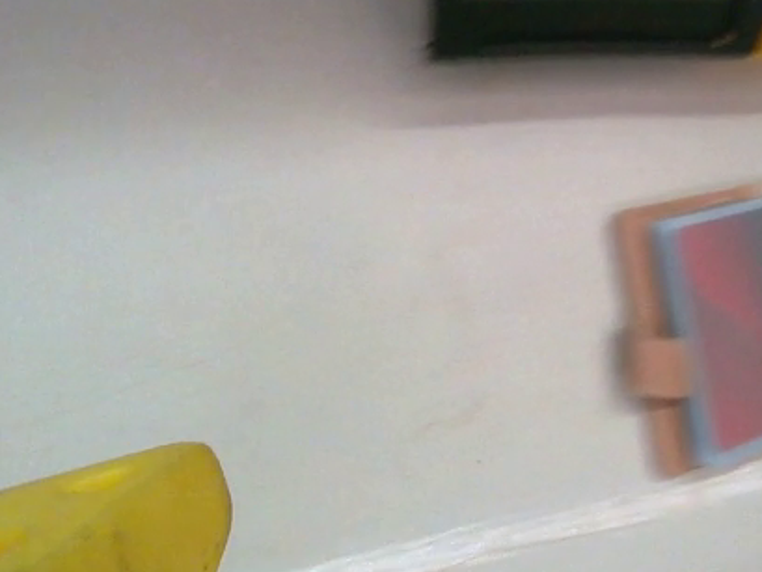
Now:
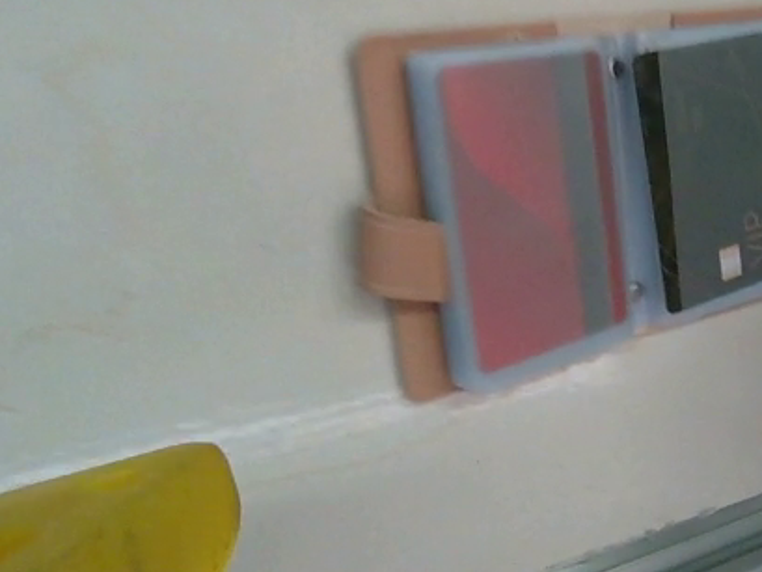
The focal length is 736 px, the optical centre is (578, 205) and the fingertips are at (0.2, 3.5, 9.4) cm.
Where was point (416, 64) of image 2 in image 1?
[656, 227]
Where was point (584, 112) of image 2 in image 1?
out of view
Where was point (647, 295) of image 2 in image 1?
out of view
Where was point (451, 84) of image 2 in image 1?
[679, 239]
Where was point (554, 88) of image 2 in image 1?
[752, 235]
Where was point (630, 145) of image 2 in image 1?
out of view
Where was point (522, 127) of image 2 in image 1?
[732, 265]
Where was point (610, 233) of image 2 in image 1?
out of view
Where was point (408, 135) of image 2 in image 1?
[652, 277]
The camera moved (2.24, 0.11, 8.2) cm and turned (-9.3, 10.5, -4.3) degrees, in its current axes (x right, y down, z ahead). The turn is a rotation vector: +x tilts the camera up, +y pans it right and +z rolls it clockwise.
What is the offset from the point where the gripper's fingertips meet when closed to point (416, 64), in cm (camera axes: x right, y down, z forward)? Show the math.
In image 1: (656, 227)
Lens distortion: small
Without the rotation = (656, 227) rotated by (9.3, -10.5, 4.3) degrees = (523, 108)
Shift in x = 523 - 416 = 107 px
Pixels from centre = 523 - 578 = -55 px
Depth = (focal length · move right - pixels from centre · move ahead) / shift = (736 · 2.24 - (-55) · 8.2) / 107 = (1648.64 - (-451)) / 107 = 2099.64 / 107 = 19.6 cm
Right of the camera = (x - centre x) · depth / focal length = (416 - 578) · 19.6 / 736 = -4.3 cm
Down from the camera = (y - centre y) · depth / focal length = (64 - 205) · 19.6 / 736 = -3.8 cm
Offset = (right, down, depth) - fingertips = (-4.3, -3.8, 19.6) - (0.2, 3.5, 9.4) = (-4.5, -7.3, 10.2) cm
If I closed now, would that point be between the fingertips? no
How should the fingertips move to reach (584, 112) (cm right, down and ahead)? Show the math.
In image 1: out of view, so can't triangulate
Depth by eye ≈ 21.5 cm
Right of the camera = (x - centre x) · depth / focal length = (584 - 578) · 21.5 / 736 = 0.2 cm
Down from the camera = (y - centre y) · depth / focal length = (112 - 205) · 21.5 / 736 = -2.7 cm
Offset = (right, down, depth) - fingertips = (0.2, -2.7, 21.5) - (0.2, 3.5, 9.4) = (0.0, -6.2, 12.1) cm
If I closed now, would that point be between the fingertips? no
